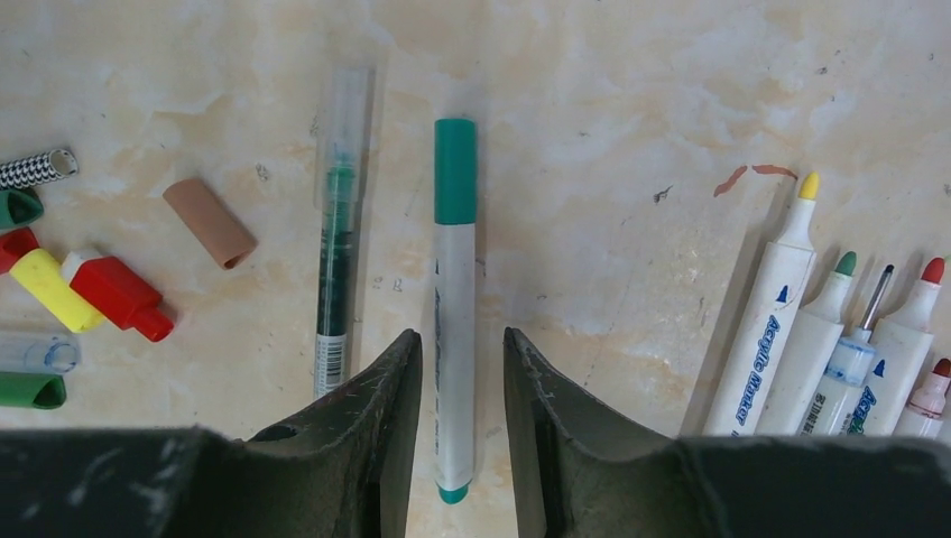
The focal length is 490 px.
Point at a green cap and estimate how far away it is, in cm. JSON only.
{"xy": [456, 161], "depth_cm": 14.0}
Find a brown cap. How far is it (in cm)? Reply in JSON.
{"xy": [229, 243], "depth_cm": 15.5}
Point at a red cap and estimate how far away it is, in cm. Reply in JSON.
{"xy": [18, 241], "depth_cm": 16.9}
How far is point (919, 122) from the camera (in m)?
0.13
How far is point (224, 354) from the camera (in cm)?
17.2
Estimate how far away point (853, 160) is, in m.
0.14
